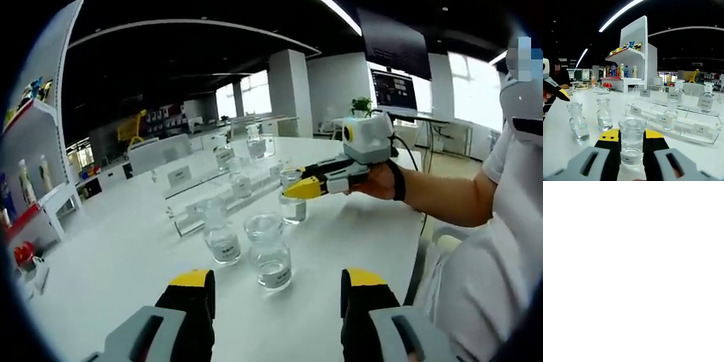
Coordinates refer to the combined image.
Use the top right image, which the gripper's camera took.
- range to pixel (578, 130) (millimetres): 133
- range to pixel (698, 80) (millimetres): 4529
- range to pixel (639, 112) (millimetres): 274
- range to pixel (647, 131) (millimetres): 93
